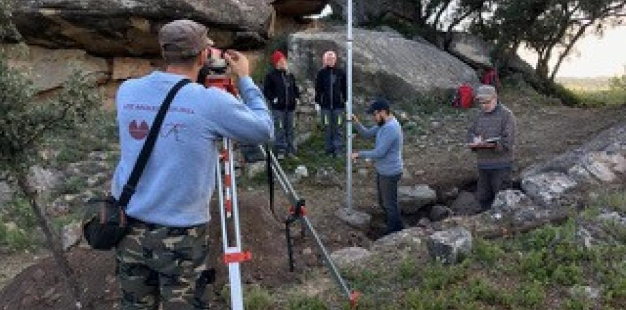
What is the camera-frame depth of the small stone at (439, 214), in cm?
1011.7
